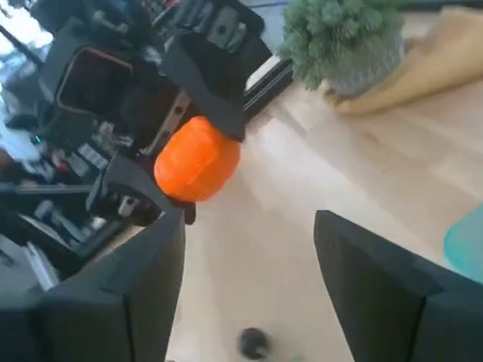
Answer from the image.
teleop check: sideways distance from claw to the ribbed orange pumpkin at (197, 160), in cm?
Left 2.5cm

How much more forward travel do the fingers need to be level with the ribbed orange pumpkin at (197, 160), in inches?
3.2in

